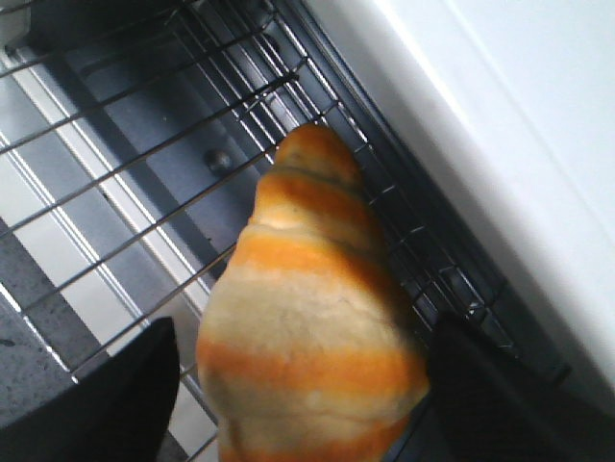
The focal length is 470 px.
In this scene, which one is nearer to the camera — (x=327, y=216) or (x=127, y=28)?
(x=327, y=216)

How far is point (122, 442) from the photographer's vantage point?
0.241 ft

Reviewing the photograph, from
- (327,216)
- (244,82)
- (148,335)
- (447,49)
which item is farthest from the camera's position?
(244,82)

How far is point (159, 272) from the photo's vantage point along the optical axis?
19.9 centimetres

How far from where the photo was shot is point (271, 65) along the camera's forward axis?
0.878 ft

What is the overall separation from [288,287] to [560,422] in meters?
0.074

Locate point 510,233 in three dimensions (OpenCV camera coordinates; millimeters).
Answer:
(32, 2, 74)

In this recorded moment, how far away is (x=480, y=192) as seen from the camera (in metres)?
0.072

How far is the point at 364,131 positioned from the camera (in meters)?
0.273

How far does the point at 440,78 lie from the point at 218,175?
6.91 inches

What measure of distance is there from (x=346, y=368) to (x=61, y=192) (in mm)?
136

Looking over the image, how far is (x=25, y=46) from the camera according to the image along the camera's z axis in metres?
0.197

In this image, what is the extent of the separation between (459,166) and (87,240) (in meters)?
0.160

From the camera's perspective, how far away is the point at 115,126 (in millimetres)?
208

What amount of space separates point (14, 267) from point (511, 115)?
0.209 metres

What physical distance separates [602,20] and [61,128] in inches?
7.36

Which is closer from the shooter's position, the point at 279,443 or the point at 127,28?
the point at 279,443

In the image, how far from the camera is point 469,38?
0.240ft

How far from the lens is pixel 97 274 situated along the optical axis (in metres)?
0.186

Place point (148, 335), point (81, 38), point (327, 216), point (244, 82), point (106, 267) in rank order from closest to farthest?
point (148, 335), point (327, 216), point (106, 267), point (81, 38), point (244, 82)

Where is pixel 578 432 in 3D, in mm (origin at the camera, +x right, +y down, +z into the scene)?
(37, 29, 65)

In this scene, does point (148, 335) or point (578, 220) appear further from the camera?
point (148, 335)

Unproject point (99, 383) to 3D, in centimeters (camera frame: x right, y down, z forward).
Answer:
(-3.6, 2.8, 8.3)
